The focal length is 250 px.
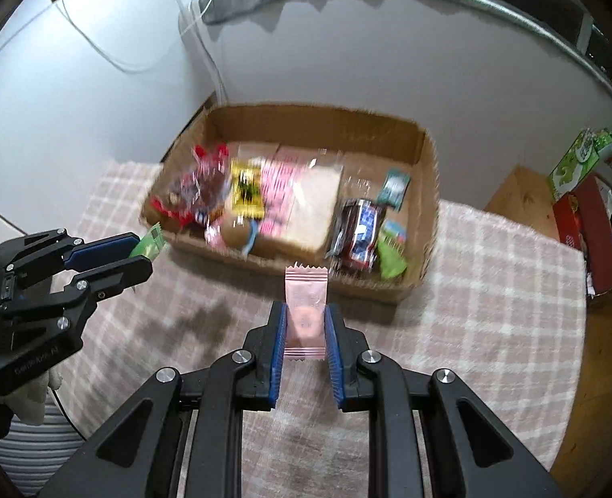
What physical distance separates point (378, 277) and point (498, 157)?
27.30 inches

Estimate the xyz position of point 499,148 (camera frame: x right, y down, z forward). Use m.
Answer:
(0.564, -0.288, 0.511)

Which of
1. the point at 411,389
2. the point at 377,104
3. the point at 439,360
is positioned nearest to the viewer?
the point at 411,389

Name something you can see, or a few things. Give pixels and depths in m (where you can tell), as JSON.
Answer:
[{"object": "pink-and-white checked cloth", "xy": [482, 293], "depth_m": 0.193}, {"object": "yellow packet", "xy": [246, 191], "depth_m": 0.200}, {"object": "striped fabric", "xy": [36, 450]}, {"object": "pink snack packet", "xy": [305, 309], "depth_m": 0.126}, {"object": "green carton", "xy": [578, 160]}, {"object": "green packet", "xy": [150, 243], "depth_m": 0.137}]

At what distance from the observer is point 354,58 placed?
1.473ft

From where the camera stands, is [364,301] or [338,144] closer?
[364,301]

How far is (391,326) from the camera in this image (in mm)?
198

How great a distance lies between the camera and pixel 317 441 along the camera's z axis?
16.4cm

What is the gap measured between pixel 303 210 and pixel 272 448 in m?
0.212

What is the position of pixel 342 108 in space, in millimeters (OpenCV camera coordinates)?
(38, -142, 221)

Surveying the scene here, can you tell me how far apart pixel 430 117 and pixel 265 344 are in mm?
684

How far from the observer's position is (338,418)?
171mm

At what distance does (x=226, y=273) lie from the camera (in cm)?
23.6

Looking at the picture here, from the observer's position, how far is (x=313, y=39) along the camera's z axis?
0.424m

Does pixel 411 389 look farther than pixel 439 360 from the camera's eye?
No

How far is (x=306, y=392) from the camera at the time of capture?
184 mm

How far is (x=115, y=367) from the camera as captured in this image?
0.203 m

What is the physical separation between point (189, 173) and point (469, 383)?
1.124ft
